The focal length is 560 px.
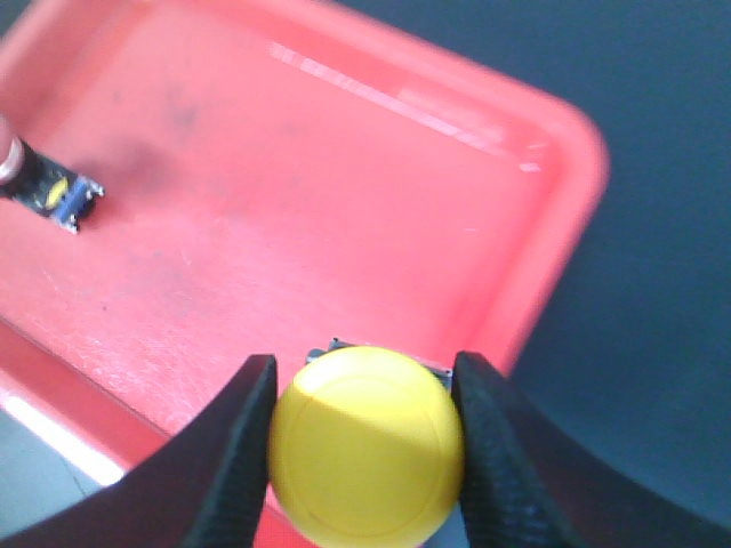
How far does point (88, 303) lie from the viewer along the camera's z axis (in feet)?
1.03

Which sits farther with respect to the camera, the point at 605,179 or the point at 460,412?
the point at 605,179

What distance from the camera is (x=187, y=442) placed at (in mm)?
84

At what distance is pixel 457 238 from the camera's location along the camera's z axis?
30.2 centimetres

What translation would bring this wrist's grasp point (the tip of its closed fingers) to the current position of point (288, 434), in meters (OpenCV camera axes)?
(-0.013, 0.000, -0.024)

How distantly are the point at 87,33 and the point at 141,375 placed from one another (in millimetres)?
214

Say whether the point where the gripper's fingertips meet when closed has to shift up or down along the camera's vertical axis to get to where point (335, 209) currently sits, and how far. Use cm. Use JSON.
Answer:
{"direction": "up", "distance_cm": 5.6}

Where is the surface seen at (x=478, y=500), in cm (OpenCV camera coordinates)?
(1.4, 2.9, 6.8)

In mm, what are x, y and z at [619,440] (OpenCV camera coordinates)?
(119, 87, 267)

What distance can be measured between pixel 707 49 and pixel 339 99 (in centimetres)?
20.9

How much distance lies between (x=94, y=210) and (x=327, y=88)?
0.503 feet

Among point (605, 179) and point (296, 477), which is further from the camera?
point (605, 179)

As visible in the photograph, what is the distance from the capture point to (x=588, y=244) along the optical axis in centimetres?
29.3

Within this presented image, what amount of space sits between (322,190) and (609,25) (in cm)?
19.2

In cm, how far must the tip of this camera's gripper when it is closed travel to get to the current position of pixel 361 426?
2.4

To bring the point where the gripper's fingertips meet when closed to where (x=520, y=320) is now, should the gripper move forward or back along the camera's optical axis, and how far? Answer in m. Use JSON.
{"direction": "forward", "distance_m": 0.133}

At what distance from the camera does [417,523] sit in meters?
0.10

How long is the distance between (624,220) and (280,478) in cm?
26.8

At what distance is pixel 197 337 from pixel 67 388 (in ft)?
0.21

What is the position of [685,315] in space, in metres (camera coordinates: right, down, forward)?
(0.157, 0.029, 0.278)

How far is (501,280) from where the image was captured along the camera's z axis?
29.1 cm

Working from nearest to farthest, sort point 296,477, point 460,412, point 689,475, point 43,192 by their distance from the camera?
point 296,477 → point 460,412 → point 689,475 → point 43,192

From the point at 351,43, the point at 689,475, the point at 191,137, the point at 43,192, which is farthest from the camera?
the point at 191,137

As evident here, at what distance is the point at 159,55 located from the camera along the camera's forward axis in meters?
0.36

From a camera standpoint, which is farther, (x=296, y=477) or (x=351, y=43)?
(x=351, y=43)

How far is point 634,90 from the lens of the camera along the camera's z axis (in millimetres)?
316

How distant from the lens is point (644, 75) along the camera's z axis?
31.9 cm
